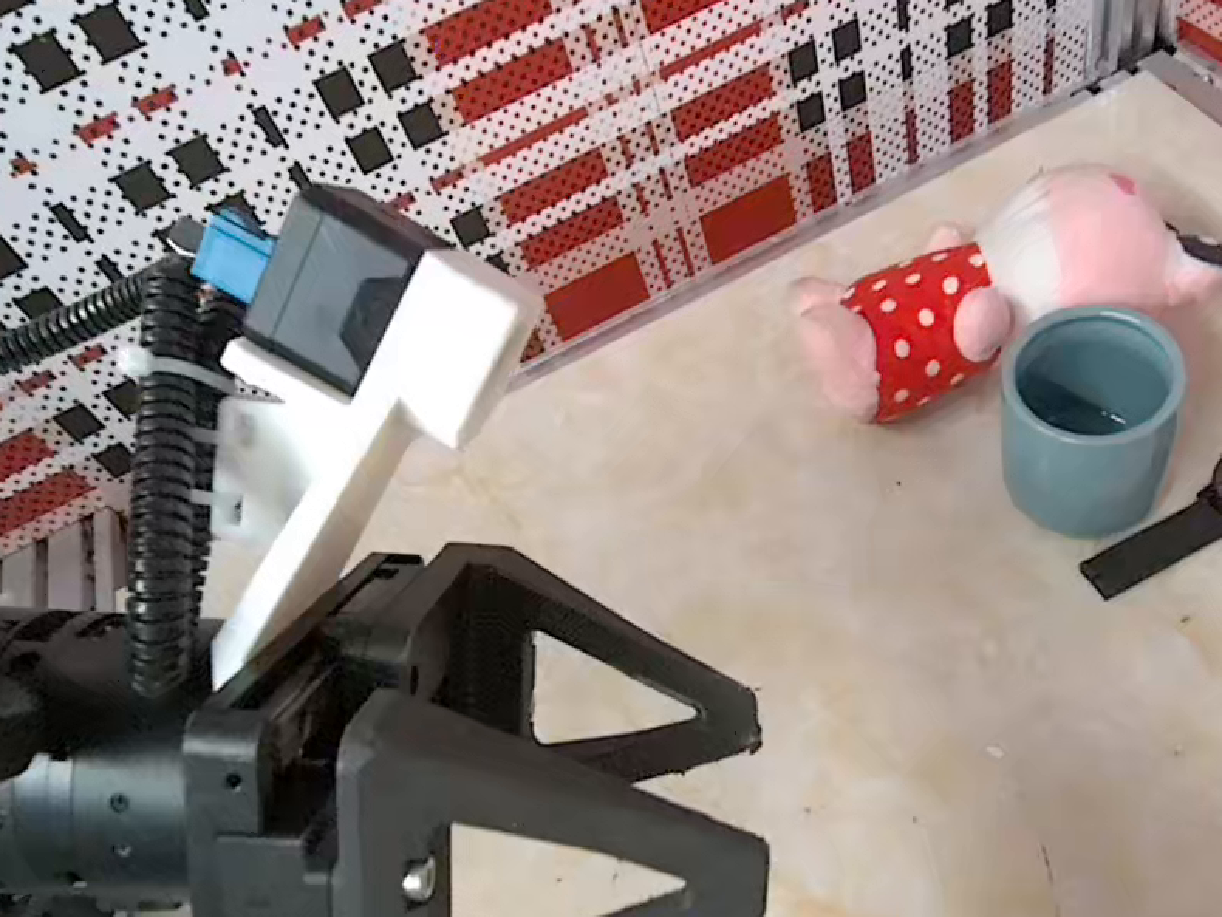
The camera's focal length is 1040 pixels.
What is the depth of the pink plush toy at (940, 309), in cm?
48.2
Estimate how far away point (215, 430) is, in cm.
20.8
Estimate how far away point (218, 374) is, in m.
0.205
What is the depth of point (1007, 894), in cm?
41.5
